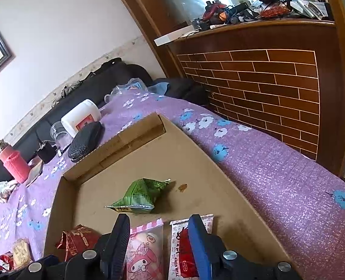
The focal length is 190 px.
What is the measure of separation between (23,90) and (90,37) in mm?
795

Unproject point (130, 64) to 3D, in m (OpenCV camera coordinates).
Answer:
(-0.358, -0.689, 1.561)

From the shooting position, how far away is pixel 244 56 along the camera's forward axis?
733 mm

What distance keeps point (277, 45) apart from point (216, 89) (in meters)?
0.528

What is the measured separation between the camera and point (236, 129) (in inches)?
9.03

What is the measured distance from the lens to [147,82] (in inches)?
61.50

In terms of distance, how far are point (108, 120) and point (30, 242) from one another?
0.370 m

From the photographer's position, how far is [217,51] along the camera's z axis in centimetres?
85.5

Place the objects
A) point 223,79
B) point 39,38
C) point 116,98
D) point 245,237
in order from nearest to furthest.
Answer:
point 245,237 → point 116,98 → point 223,79 → point 39,38

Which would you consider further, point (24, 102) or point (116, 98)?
point (24, 102)

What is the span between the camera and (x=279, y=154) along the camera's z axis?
171 millimetres

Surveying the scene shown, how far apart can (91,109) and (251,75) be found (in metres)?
0.683

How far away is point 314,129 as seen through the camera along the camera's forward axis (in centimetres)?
63.0

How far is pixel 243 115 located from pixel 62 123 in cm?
88.7

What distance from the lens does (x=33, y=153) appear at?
127.1 centimetres

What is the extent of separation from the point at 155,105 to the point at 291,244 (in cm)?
37.4

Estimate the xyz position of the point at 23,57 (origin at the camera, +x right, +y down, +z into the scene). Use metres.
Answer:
(-1.327, -0.852, 1.199)

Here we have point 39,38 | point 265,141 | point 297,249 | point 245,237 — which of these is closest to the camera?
point 297,249

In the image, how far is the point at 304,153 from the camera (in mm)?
739

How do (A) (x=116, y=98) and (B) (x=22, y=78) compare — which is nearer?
(A) (x=116, y=98)

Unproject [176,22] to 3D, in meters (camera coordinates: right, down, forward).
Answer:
(0.051, -0.939, 1.266)

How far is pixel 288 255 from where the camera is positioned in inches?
2.92

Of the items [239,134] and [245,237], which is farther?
[239,134]
